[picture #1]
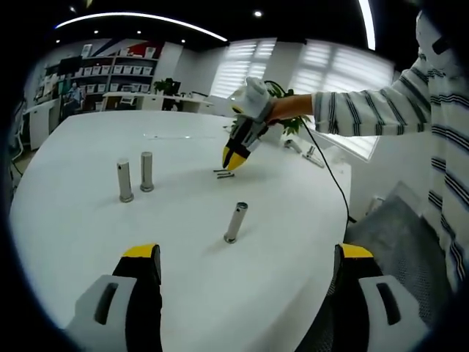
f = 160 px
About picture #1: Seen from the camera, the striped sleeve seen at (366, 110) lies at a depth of 22.1 cm.
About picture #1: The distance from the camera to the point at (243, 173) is 40.2 cm.
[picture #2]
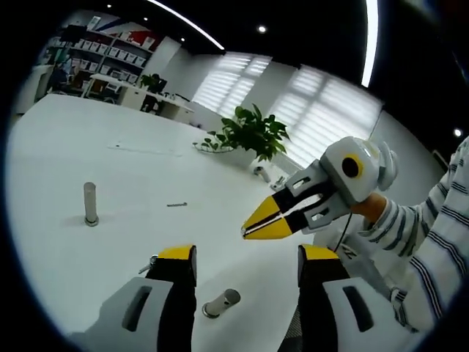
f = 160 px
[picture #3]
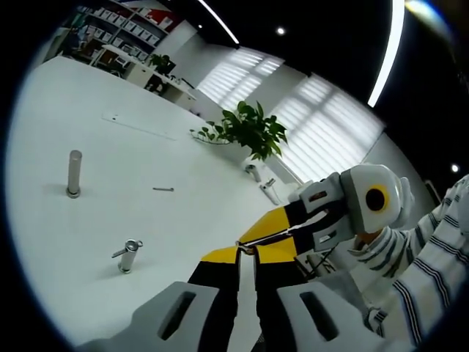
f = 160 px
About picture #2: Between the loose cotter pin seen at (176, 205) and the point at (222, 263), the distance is 15.6 cm.
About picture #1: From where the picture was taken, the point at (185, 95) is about 324.3 cm away.
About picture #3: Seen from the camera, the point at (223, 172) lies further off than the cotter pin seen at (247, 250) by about 50.9 cm.
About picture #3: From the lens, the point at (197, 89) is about 356.9 cm away.
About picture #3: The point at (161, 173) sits 31.9 cm from the camera.
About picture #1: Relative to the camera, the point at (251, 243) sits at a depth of 20.9 cm.
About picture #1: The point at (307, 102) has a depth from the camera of 28.4 cm.
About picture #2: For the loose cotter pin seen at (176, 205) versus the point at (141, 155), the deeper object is the point at (141, 155).
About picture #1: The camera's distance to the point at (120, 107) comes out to 292.2 cm.
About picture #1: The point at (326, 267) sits 19.6 cm from the camera.
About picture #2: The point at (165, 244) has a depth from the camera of 20.8 cm.
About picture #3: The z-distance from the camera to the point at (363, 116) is 191.4 cm.
